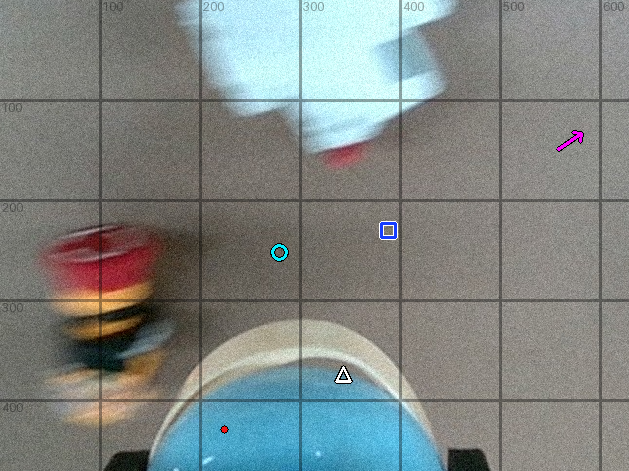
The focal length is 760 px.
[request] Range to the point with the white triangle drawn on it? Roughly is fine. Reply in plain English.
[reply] The image puts the point with the white triangle drawn on it at a depth of 14cm.
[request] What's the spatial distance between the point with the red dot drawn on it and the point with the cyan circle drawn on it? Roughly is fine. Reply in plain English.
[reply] A straight line from the point with the red dot drawn on it to the point with the cyan circle drawn on it would be 19cm long.
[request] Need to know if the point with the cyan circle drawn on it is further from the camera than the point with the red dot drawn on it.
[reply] yes
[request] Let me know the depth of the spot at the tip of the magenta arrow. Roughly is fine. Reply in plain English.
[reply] From the viewpoint of this photo, the spot at the tip of the magenta arrow is 28cm away.
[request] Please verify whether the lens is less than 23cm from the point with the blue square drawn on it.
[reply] no
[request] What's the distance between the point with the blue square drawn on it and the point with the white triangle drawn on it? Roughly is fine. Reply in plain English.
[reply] A string stretched from the point with the blue square drawn on it to the point with the white triangle drawn on it would measure 17cm.
